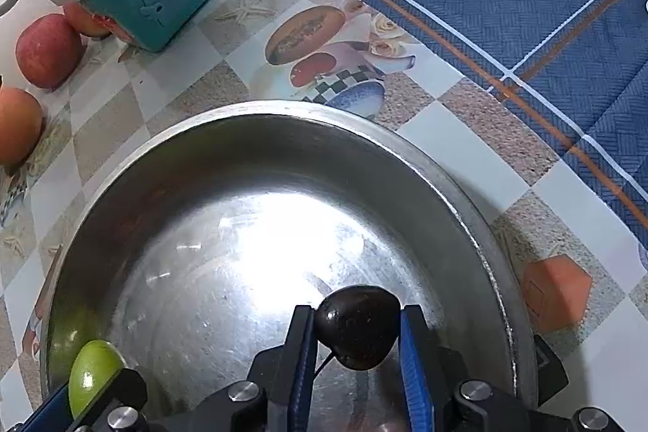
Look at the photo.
For horizontal centring in the photo, must the green fruit at [98, 358] travel left or right?
right
To reach the steel bowl at [249, 210], which way would the green fruit at [98, 358] need to slide across the image, right or left?
right
If someone dragged the steel bowl at [249, 210] to the dark fruit at [356, 324], would that drag bring the object closer to the camera or farther from it?
closer
